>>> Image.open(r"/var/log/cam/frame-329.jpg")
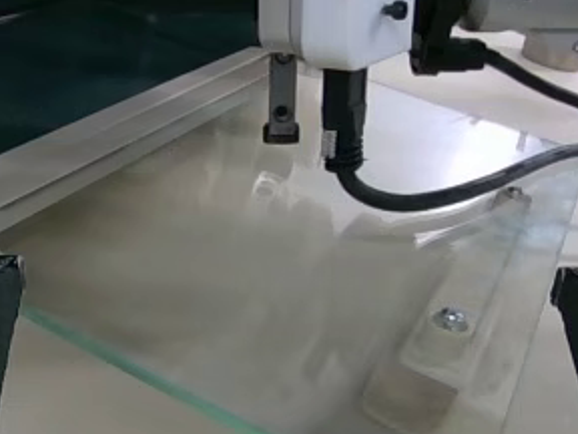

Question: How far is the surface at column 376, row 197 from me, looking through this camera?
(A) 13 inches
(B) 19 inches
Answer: A

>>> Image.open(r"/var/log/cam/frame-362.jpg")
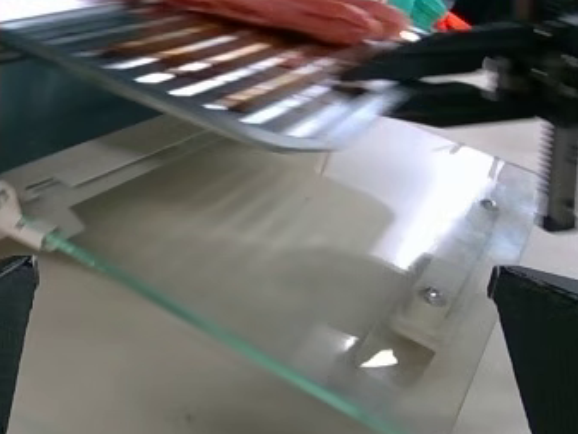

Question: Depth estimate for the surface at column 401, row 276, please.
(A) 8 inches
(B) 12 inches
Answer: B

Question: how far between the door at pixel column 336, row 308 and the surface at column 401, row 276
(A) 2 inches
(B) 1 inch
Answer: A

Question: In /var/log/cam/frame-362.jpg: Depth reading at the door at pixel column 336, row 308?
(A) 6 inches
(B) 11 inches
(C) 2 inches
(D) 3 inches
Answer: B

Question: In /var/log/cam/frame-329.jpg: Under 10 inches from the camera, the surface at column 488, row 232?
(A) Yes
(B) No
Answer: B

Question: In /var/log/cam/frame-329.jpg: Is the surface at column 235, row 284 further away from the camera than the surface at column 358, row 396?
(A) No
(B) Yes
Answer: B

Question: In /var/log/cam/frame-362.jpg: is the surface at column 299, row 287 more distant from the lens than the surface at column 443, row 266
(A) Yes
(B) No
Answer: B

